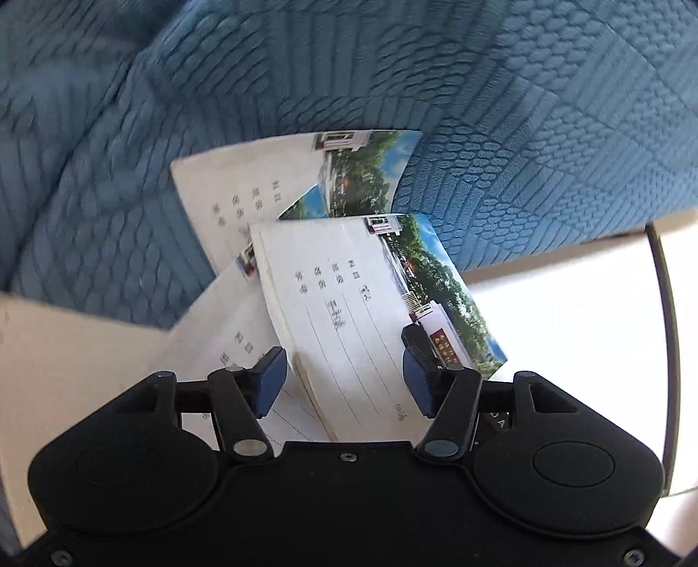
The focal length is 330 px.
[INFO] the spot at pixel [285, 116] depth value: 19.3 cm
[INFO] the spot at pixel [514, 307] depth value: 38.3 cm
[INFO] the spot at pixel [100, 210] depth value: 13.1 cm
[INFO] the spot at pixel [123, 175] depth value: 14.1 cm
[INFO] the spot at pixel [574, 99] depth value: 14.8 cm
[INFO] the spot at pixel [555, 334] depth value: 33.8 cm
